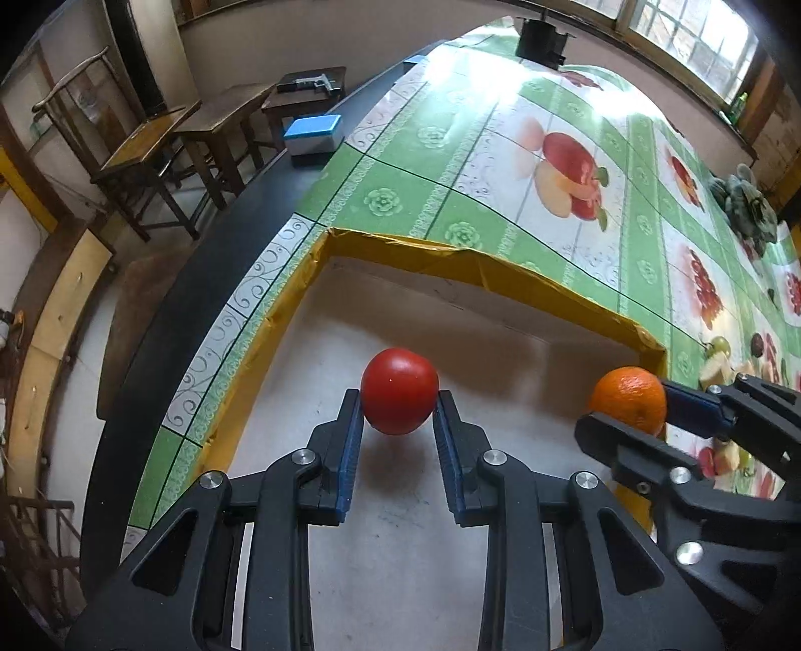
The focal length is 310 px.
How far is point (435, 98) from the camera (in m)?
0.191
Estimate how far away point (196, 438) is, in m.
0.118
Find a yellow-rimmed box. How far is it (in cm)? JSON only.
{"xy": [450, 263], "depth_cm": 13.1}
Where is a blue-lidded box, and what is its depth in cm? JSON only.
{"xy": [314, 133], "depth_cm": 19.3}
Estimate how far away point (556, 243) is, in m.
0.183
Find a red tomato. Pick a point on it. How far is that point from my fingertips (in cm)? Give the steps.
Where the fingertips would meet: at (396, 407), depth ≈ 13.1 cm
Red tomato: at (398, 391), depth ≈ 10.5 cm
Ahead = object depth − fingertip depth = 10.5 − 13.1 = -2.6 cm
Right of the fingertips ≈ 0.1 cm
Down from the fingertips ≈ -1.3 cm
Total distance = √(ahead² + right² + down²) = √((-2.6)² + 0.1² + (-1.3)²) = 2.9 cm
